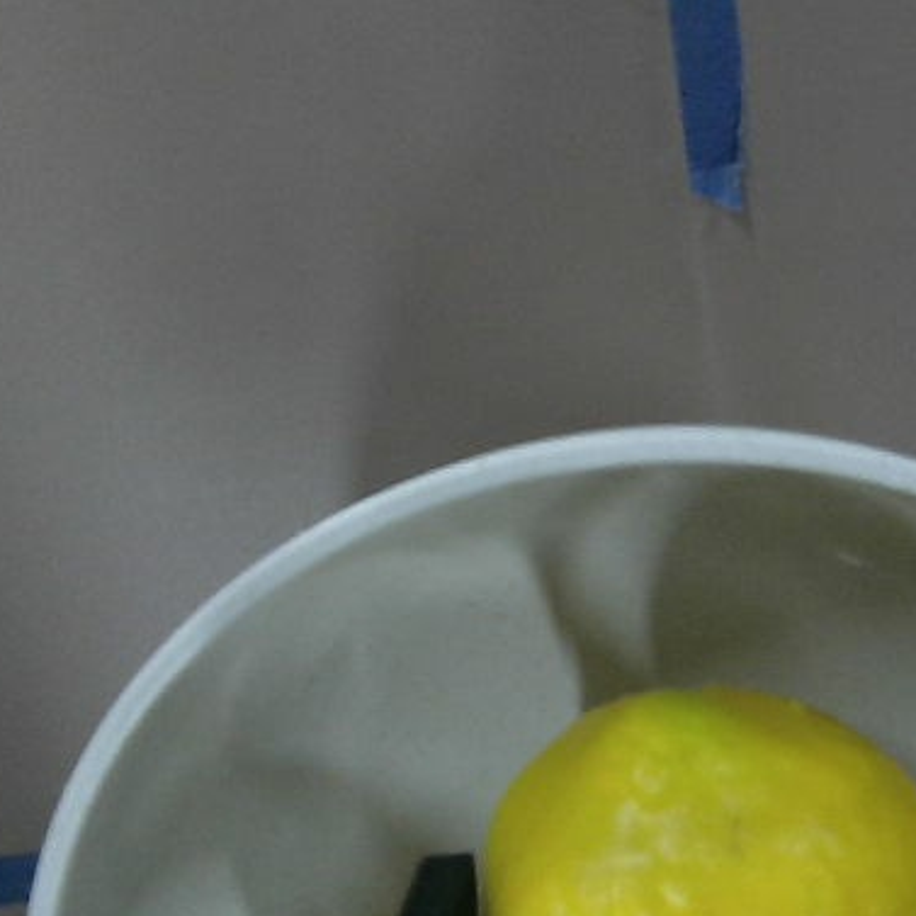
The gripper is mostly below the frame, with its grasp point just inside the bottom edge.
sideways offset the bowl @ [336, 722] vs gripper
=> 58 mm left
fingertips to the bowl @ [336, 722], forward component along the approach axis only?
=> 20 mm
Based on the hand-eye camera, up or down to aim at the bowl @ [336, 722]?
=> up
